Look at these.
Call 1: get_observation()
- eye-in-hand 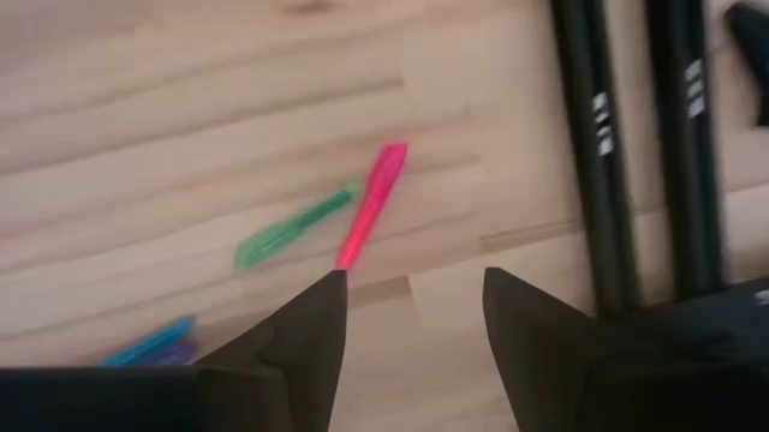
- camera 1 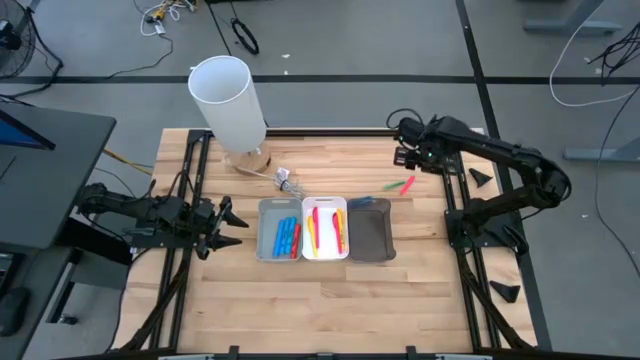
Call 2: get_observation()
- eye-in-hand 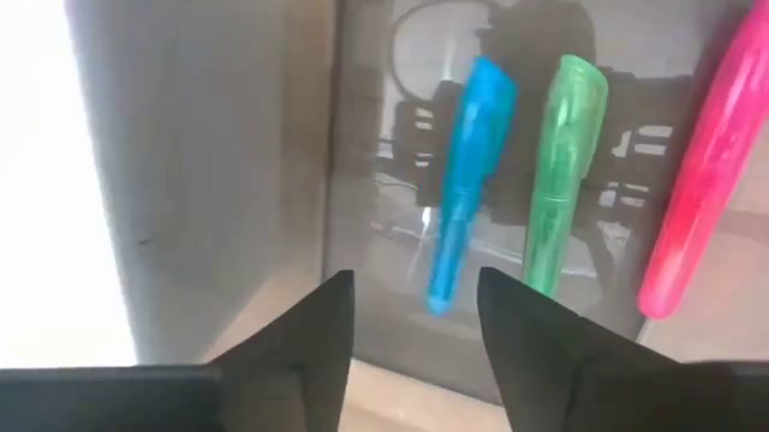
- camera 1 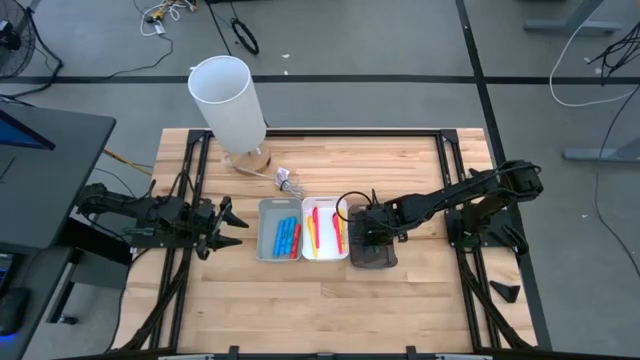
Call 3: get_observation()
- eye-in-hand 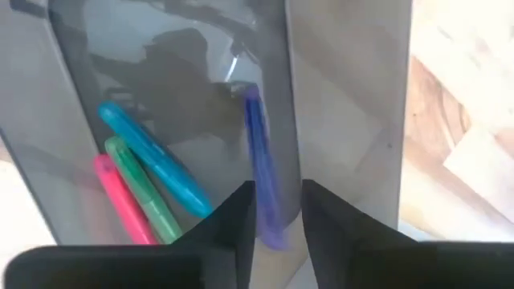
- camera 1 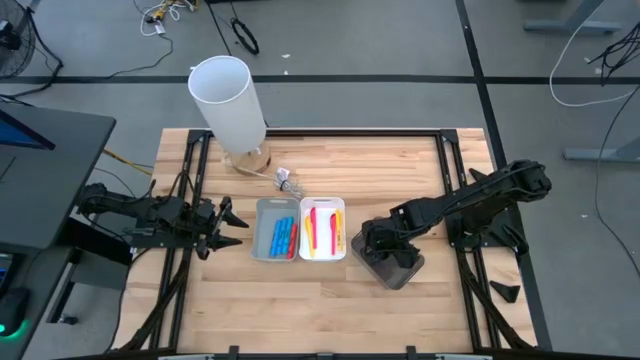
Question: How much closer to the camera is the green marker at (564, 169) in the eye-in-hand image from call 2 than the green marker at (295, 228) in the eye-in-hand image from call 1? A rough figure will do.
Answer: 13 cm

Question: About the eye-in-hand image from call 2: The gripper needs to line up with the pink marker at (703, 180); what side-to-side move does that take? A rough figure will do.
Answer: 8 cm to the right

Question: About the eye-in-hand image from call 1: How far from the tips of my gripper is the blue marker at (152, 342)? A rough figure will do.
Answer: approximately 22 cm

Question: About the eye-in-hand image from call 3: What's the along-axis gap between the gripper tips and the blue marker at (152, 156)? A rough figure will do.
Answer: approximately 4 cm

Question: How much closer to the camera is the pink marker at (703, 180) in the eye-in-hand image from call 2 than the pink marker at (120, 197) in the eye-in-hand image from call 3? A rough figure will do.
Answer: 5 cm

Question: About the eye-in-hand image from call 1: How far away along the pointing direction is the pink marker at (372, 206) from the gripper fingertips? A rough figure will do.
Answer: approximately 13 cm

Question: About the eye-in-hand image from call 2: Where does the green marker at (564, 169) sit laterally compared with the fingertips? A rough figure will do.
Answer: 4 cm to the right

